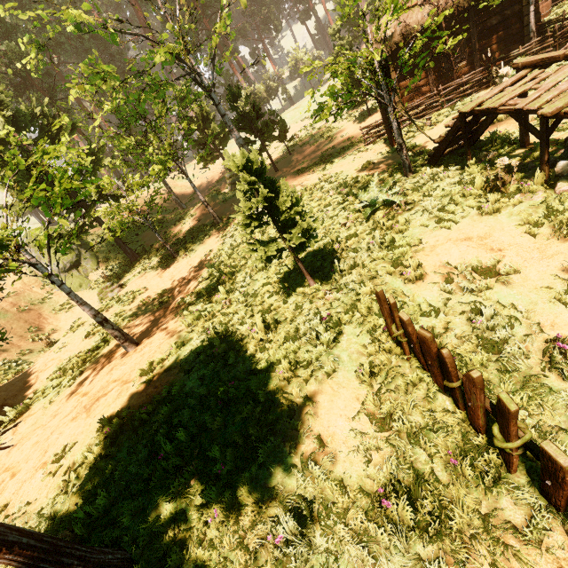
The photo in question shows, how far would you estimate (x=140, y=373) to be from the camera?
7094mm

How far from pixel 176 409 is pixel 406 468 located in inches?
161

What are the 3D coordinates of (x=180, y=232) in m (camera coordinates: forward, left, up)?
(21.02, 7.65, 3.78)

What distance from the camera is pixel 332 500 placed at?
3.59 meters

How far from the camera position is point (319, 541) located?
3.29m

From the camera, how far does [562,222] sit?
4.92 metres

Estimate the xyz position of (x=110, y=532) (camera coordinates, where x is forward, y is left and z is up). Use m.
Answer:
(4.08, 2.49, -3.56)

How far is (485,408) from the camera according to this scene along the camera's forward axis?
10.3 feet

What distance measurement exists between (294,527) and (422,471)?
1.74 meters

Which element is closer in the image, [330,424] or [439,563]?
[439,563]

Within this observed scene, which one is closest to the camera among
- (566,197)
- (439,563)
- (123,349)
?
(439,563)

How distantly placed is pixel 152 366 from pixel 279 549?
5.21 meters

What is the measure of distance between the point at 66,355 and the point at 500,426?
14.5 meters

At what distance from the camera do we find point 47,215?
671 cm

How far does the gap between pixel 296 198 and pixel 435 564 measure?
566 cm

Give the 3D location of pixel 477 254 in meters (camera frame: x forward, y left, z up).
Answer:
(5.47, -3.72, 0.57)

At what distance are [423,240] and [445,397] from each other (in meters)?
3.55

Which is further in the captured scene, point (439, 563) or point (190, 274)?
point (190, 274)

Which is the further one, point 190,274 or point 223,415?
point 190,274

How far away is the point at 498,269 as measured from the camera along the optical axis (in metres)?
5.09

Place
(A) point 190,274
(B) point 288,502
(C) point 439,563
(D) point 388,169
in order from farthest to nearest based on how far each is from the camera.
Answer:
(A) point 190,274
(D) point 388,169
(B) point 288,502
(C) point 439,563

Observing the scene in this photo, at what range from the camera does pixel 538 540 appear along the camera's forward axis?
2.74 meters

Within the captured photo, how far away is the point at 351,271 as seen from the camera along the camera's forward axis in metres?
6.70
